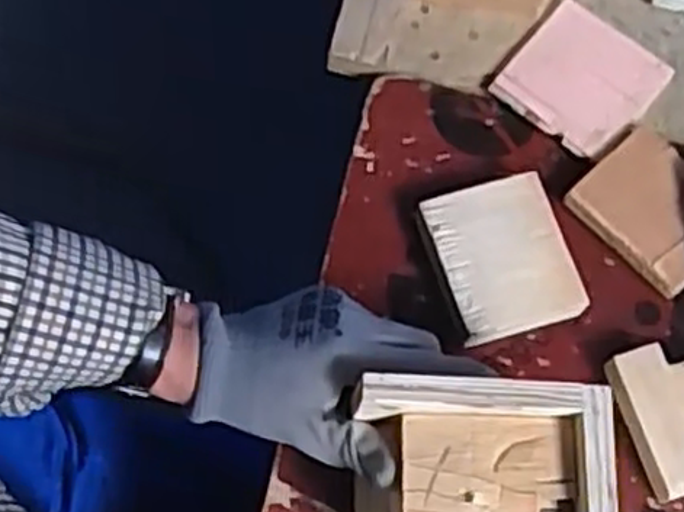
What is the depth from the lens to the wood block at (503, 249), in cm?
59.1
